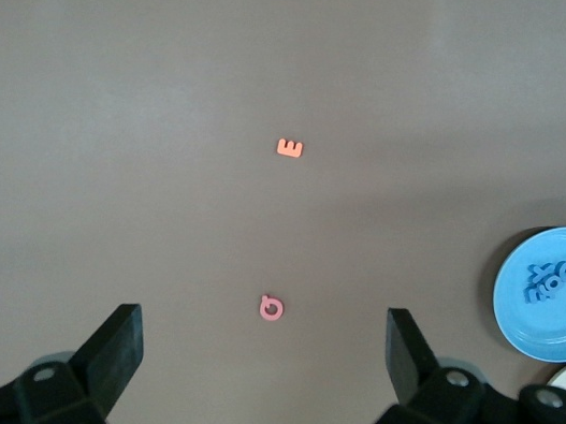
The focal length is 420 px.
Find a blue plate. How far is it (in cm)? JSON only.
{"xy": [563, 284], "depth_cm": 59.9}
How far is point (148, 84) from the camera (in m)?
0.56
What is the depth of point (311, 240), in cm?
59.0
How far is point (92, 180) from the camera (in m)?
0.58
